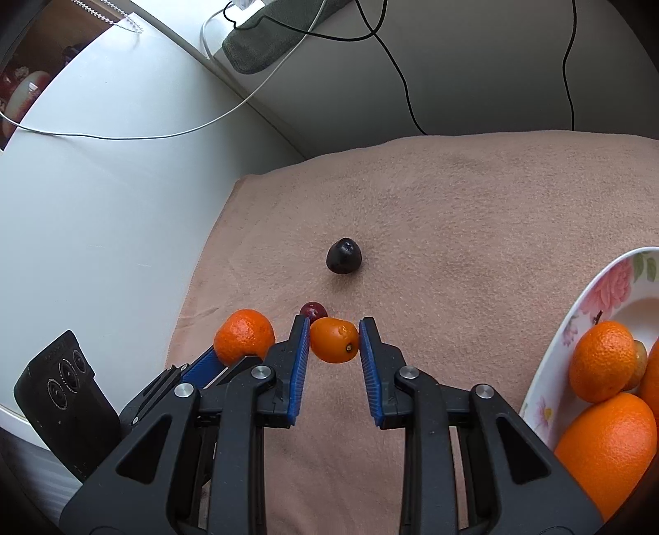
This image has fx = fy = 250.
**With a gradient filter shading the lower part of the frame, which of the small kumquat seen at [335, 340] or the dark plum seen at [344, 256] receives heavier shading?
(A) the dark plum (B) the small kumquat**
B

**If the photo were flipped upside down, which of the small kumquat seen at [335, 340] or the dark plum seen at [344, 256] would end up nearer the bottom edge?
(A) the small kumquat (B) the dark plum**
B

